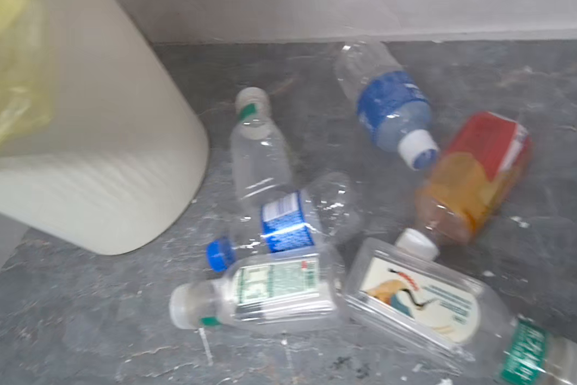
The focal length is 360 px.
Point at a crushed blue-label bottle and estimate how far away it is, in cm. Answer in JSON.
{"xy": [291, 221], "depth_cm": 33.0}
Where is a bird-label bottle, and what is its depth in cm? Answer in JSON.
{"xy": [427, 313], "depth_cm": 25.0}
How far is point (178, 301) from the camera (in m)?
0.34
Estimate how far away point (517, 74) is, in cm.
38.7
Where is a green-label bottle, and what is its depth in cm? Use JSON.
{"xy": [268, 289], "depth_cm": 30.0}
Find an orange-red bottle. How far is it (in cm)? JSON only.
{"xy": [477, 171], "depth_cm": 29.0}
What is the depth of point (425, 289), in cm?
25.6
